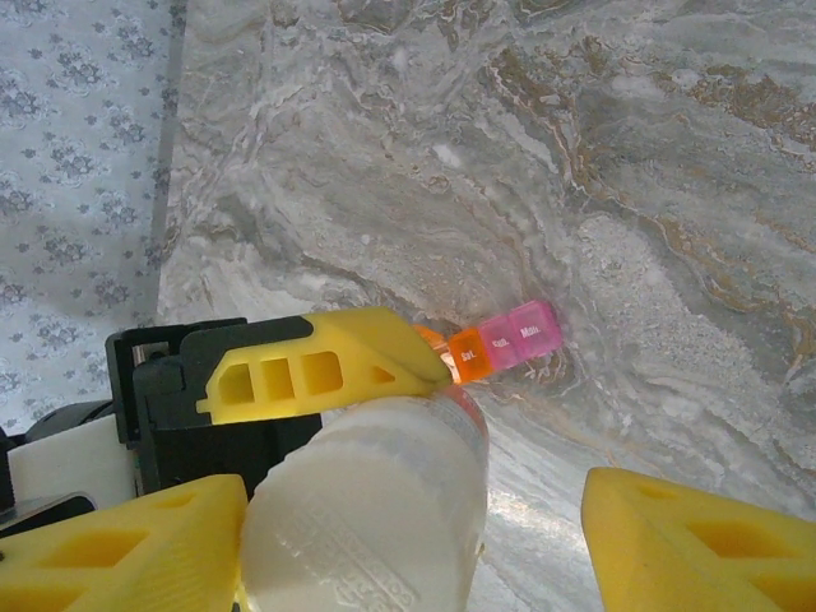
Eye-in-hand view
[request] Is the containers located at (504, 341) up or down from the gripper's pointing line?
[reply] down
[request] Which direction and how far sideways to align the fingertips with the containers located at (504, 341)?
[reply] right by 7.4 cm
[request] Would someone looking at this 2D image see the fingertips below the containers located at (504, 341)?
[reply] yes
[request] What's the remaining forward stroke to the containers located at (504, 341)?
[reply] 27.1 cm
